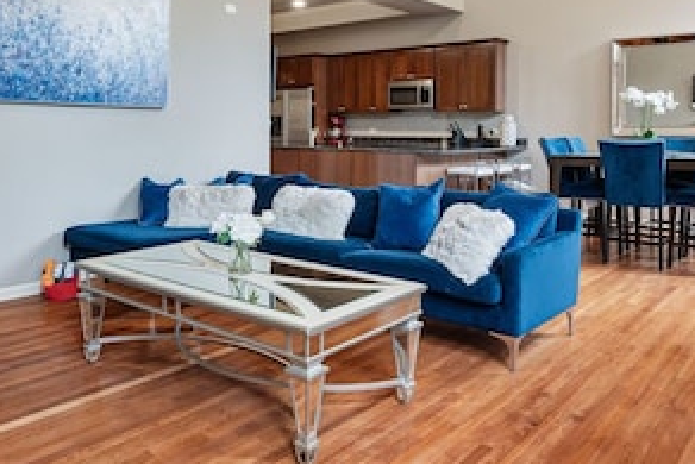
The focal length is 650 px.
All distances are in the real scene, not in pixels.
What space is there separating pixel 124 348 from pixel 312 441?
145cm

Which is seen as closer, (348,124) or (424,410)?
(424,410)

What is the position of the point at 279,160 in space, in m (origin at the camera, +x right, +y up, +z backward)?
(-0.82, 0.88, -7.68)

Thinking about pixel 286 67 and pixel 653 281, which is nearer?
pixel 653 281

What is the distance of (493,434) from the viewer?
8.31ft

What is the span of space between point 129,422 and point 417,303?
4.01ft

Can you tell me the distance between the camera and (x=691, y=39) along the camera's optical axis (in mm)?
6594

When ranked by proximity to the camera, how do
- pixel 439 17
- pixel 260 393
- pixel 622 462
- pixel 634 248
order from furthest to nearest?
pixel 439 17
pixel 634 248
pixel 260 393
pixel 622 462

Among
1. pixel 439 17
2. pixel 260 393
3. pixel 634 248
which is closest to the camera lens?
pixel 260 393

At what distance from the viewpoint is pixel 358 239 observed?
4.23 meters

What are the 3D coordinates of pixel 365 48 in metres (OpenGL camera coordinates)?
(0.25, 2.66, -9.07)

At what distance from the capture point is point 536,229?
328 cm

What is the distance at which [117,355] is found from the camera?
3.22 meters

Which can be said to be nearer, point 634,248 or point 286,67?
point 634,248

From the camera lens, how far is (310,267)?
3139 millimetres

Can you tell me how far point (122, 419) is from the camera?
2.55 meters

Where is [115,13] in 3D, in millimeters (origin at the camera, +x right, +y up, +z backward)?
(-1659, 1566, -4374)

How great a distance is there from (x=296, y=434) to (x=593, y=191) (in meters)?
4.28

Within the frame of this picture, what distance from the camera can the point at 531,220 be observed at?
326cm

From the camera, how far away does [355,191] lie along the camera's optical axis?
4.32m

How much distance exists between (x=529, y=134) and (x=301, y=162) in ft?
9.16

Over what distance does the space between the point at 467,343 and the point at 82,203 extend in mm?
2766

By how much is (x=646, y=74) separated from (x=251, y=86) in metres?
4.26
